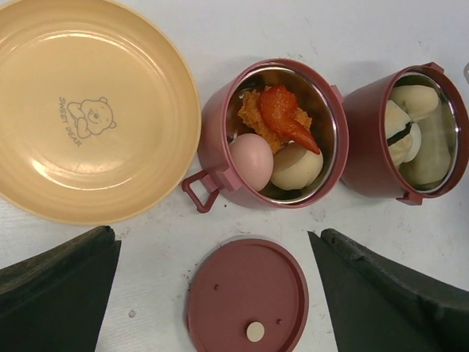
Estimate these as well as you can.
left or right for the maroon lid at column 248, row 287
right
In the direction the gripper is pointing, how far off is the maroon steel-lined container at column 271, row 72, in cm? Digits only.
23.1
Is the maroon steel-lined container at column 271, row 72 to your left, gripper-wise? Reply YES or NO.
NO
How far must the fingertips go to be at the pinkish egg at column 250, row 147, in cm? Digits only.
20.0
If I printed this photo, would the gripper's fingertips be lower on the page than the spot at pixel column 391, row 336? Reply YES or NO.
NO
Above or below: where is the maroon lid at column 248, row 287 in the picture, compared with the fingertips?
below
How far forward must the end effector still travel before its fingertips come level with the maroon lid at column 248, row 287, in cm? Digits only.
7.9
